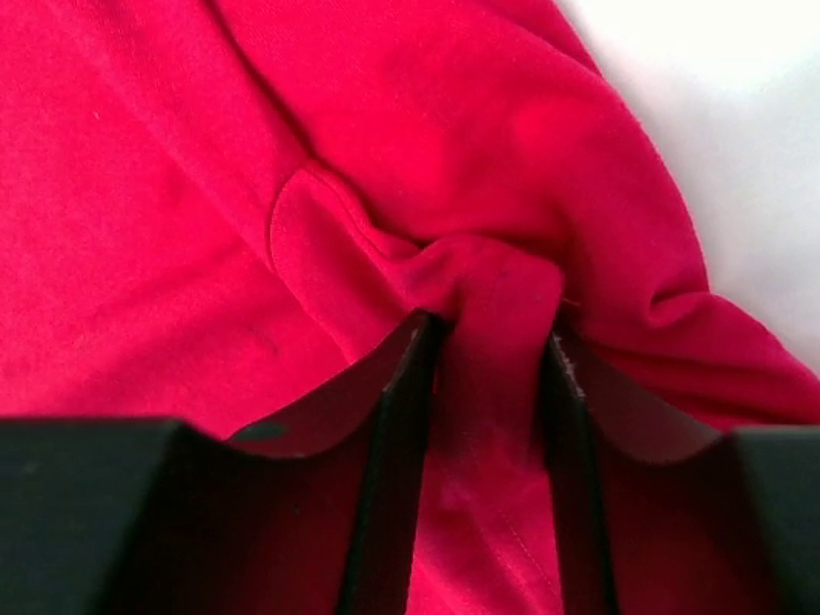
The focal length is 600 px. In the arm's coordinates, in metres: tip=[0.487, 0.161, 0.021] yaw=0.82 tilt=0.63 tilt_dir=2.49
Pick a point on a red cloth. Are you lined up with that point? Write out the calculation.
Red cloth: pixel (301, 116)
Spot straight below the gripper: (482, 318)
Offset right in the picture ≈ -0.044 m
Offset up in the picture ≈ 0.048 m
Picture right, in the arm's axes = (cos(yaw), sin(yaw)) = (cos(0.82), sin(0.82)) = (0.682, 0.731)
Picture up, in the arm's axes = (-sin(yaw), cos(yaw)) = (-0.731, 0.682)
Move = offset right × picture right + offset up × picture up = -0.044 × (0.682, 0.731) + 0.048 × (-0.731, 0.682) = (-0.065, 0.001) m
Target = tip + move = (0.487, 0.161) + (-0.065, 0.001) = (0.422, 0.162) m
Length of the move = √((-0.065)² + 0.001²) = 0.065 m
Lined up (within 0.02 m)? 0.065 ≥ 0.02, so no
